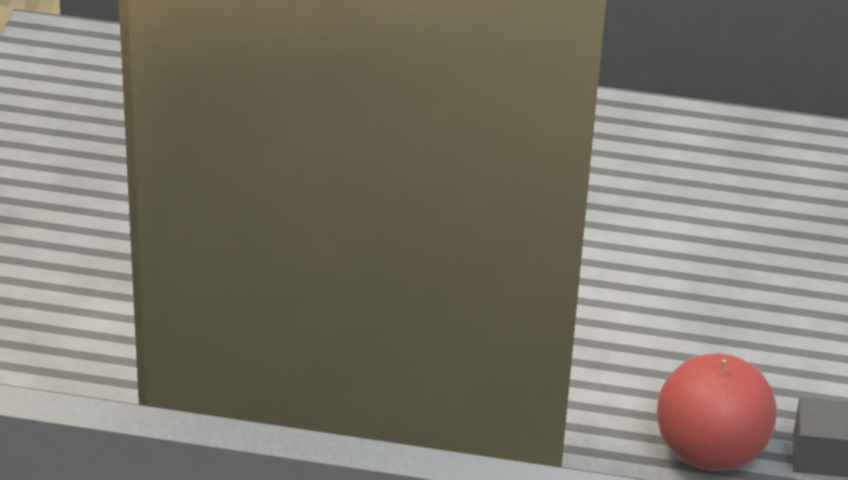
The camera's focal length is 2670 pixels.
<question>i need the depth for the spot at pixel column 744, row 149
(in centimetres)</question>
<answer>That's 213 centimetres.</answer>
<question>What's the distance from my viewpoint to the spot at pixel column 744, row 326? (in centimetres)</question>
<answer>197 centimetres from the camera.</answer>
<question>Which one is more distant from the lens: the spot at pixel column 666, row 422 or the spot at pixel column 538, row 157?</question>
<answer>Looks like the spot at pixel column 666, row 422.</answer>
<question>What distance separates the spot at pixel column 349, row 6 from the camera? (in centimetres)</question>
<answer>133 centimetres, roughly.</answer>
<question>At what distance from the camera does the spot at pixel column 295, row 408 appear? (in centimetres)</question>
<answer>Close to 151 centimetres.</answer>
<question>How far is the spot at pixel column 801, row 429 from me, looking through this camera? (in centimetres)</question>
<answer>It's 183 centimetres away.</answer>
